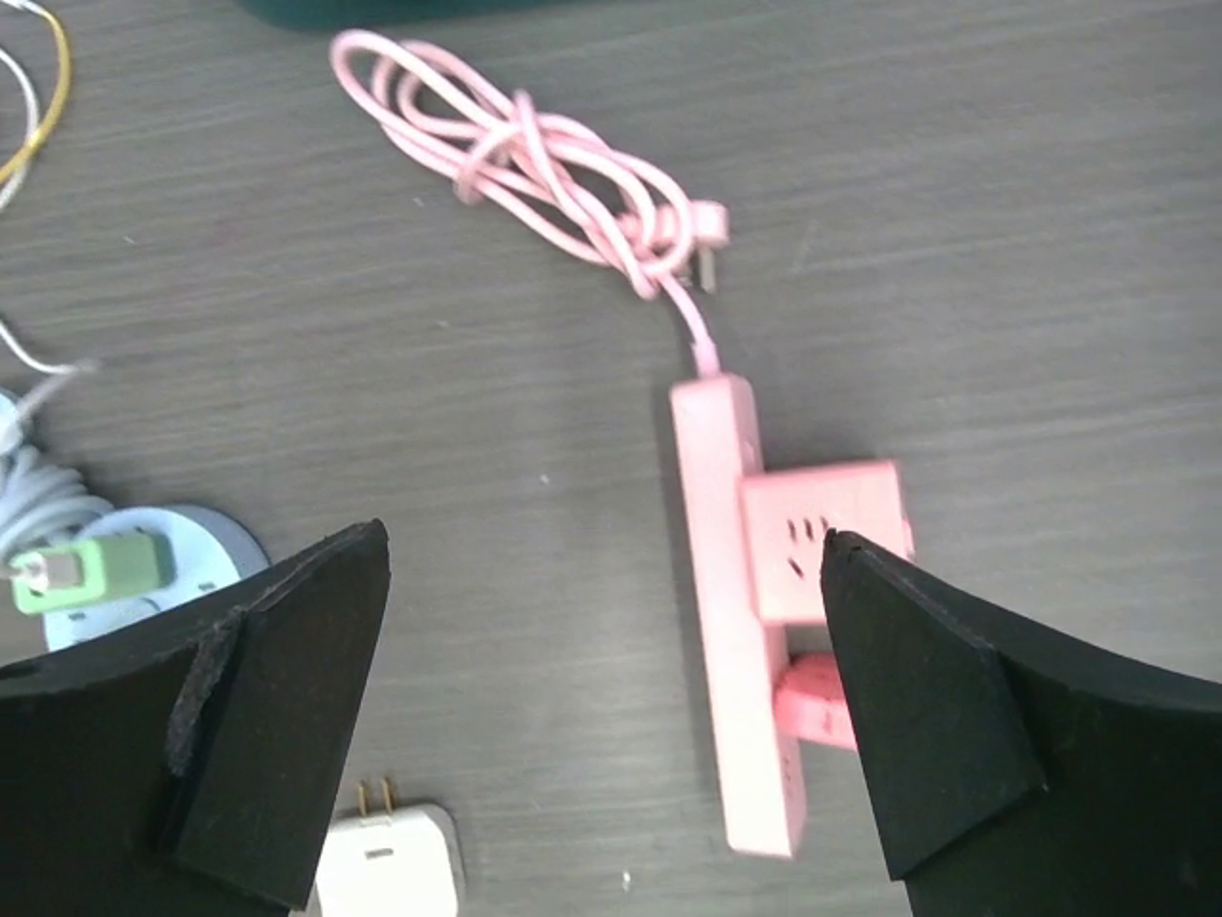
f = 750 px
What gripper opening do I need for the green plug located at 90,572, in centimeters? 2.6
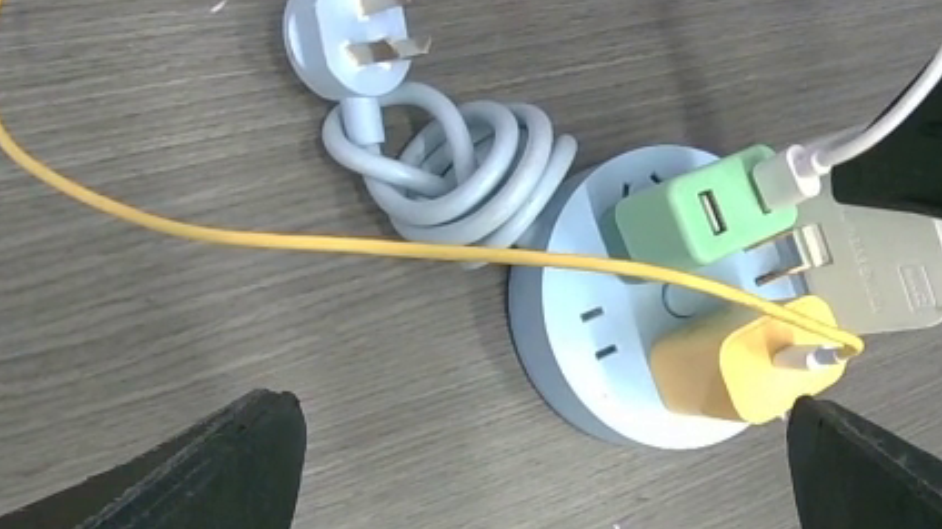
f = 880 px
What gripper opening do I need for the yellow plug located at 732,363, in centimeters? 2.9
